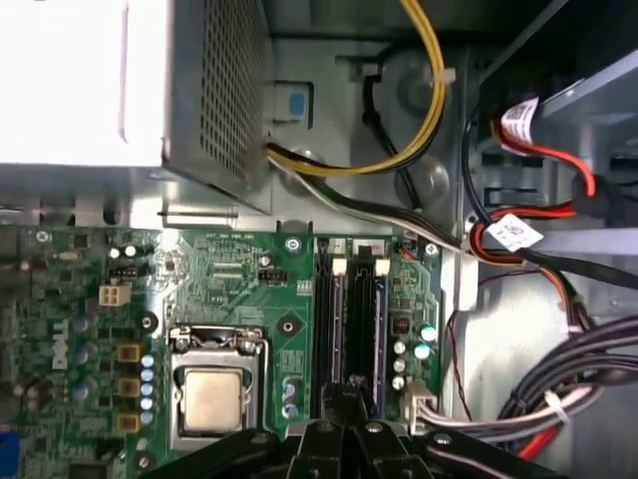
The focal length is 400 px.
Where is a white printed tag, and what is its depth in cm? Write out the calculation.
Pixel: (510, 230)
Opposite edges: (499, 220), (528, 245)
Size in the image = √((528 − 499)² + (245 − 220)²) = 38 px
True size ≈ 1.3 cm
Distance = focal length × true size / size in the image = 400 × 1.3 / 38 = 13.7 cm
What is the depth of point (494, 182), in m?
0.214
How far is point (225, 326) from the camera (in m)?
0.206
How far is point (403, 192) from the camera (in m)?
0.218
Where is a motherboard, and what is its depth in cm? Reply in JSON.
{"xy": [152, 344], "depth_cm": 20.8}
